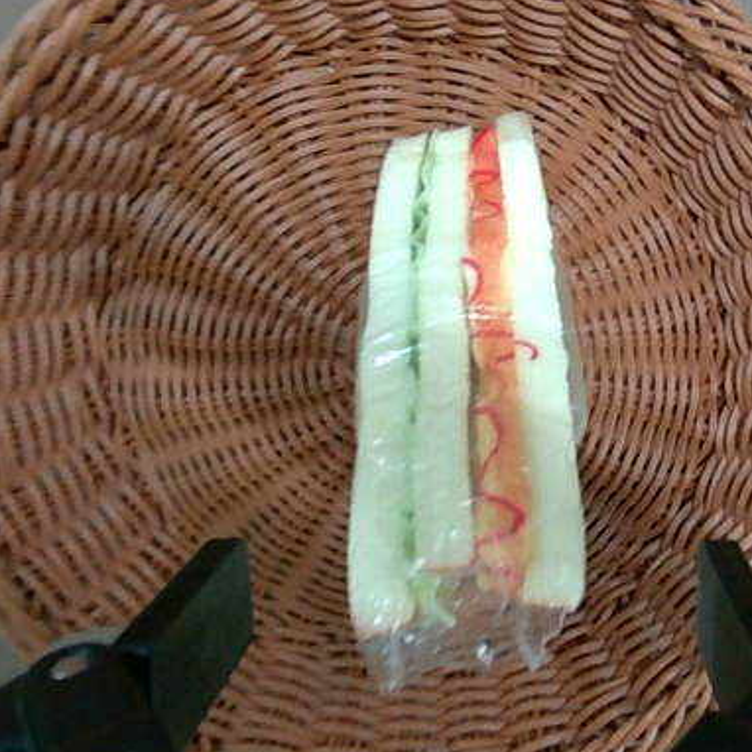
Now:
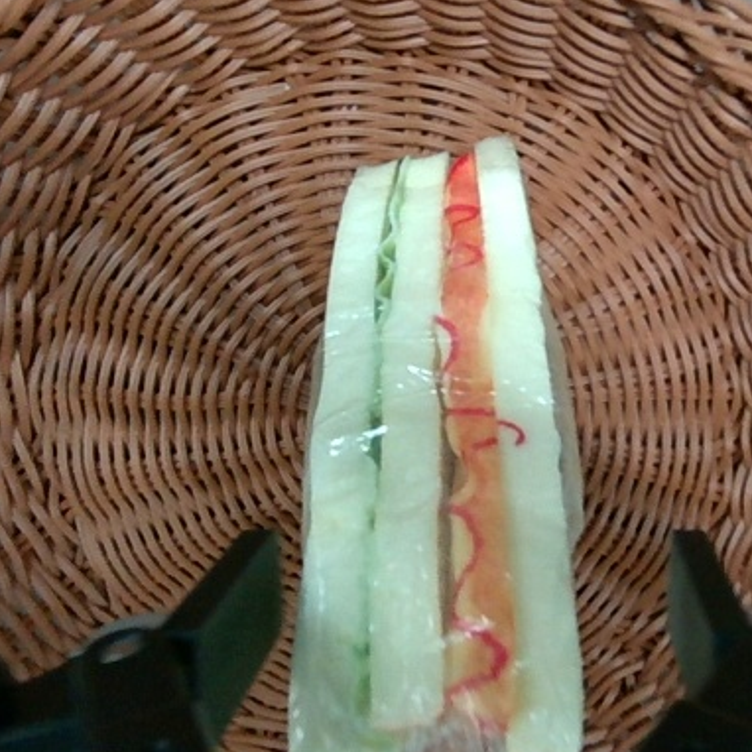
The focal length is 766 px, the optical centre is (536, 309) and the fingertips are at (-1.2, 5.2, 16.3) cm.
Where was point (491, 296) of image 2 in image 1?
[510, 241]
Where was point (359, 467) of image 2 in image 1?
[401, 374]
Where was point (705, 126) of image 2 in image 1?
[694, 105]
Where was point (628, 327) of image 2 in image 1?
[626, 282]
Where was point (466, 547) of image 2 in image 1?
[490, 437]
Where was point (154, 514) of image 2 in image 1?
[207, 445]
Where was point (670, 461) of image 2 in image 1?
[661, 402]
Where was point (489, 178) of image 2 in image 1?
[507, 146]
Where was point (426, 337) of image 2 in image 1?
[455, 273]
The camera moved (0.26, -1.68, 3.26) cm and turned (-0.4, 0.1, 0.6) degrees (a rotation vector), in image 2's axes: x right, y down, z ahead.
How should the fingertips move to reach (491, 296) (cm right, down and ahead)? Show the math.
In image 1: (510, 241)
Lens distortion: small
With the camera's turn undone = (510, 241) rotated by (0.4, -0.1, -0.6) degrees = (508, 236)
Shift in y = 236 − 296 = -60 px
Pixels from centre = 236 − 309 = -73 px
Depth = (focal length × move down − pixels from centre × move ahead) / shift = (766 × (-1.68) − (-73) × 3.26) / (-60) = (-1286.88 − (-237.98)) / (-60) = -1048.9 / (-60) = 17.5 cm
Right of the camera = (x − centre x) × depth / focal length = (491 − 536) × 17.5 / 766 = -1.0 cm
Down from the camera = (y − centre y) × depth / focal length = (296 − 309) × 17.5 / 766 = -0.3 cm
From the fingertips = (right, down, depth) − fingertips = (-1.0, -0.3, 17.5) − (-1.2, 5.2, 16.3) = (0.2, -5.5, 1.2) cm
Is that point where the fingertips would close? no
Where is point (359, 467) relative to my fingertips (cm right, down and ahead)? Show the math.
In image 1: (401, 374)
Lens distortion: small
With the camera's turn undone = (401, 374) rotated by (0.4, -0.1, -0.6) degrees = (400, 370)
Shift in y = 370 − 467 = -97 px
Pixels from centre = 370 − 309 = 61 px
Depth = (focal length × move down − pixels from centre × move ahead) / shift = (766 × (-1.68) − 61 × 3.26) / (-97) = (-1286.88 − 198.86) / (-97) = -1485.74 / (-97) = 15.3 cm
Right of the camera = (x − centre x) × depth / focal length = (359 − 536) × 15.3 / 766 = -3.5 cm
Down from the camera = (y − centre y) × depth / focal length = (467 − 309) × 15.3 / 766 = 3.2 cm
From the fingertips = (right, down, depth) − fingertips = (-3.5, 3.2, 15.3) − (-1.2, 5.2, 16.3) = (-2.3, -2.0, -1.0) cm
Is that point where the fingertips would close? no
